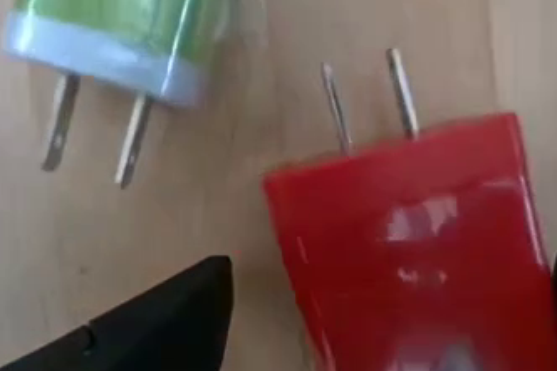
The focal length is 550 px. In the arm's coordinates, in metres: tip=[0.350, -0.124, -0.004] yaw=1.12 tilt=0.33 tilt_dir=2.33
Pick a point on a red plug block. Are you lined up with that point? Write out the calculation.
Red plug block: pixel (406, 225)
Spot straight below the gripper: (399, 278)
Offset right in the image ≈ -0.002 m
Offset up in the image ≈ 0.013 m
Image right, in the arm's axes = (cos(yaw), sin(yaw)) = (cos(1.12), sin(1.12)) = (0.436, 0.900)
Image up, in the arm's axes = (-sin(yaw), cos(yaw)) = (-0.900, 0.436)
Move = offset right * image right + offset up * image up = -0.002 * (0.436, 0.900) + 0.013 * (-0.900, 0.436) = (-0.013, 0.004) m
Goal = tip + move = (0.350, -0.124) + (-0.013, 0.004) = (0.337, -0.120) m
Distance to move = sqrt((-0.013)^2 + 0.004^2) = 0.014 m
Lined up (within 0.02 m)? 0.014 < 0.02, so yes
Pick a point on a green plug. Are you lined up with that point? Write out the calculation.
Green plug: pixel (119, 15)
Spot straight below the gripper: (399, 278)
Offset right in the image ≈ -0.046 m
Offset up in the image ≈ 0.044 m
Image right, in the arm's axes = (cos(yaw), sin(yaw)) = (cos(1.12), sin(1.12)) = (0.436, 0.900)
Image up, in the arm's axes = (-sin(yaw), cos(yaw)) = (-0.900, 0.436)
Move = offset right * image right + offset up * image up = -0.046 * (0.436, 0.900) + 0.044 * (-0.900, 0.436) = (-0.060, -0.022) m
Goal = tip + move = (0.350, -0.124) + (-0.060, -0.022) = (0.290, -0.146) m
Distance to move = sqrt((-0.060)^2 + (-0.022)^2) = 0.064 m
Lined up (within 0.02 m)? 0.064 >= 0.02, so no
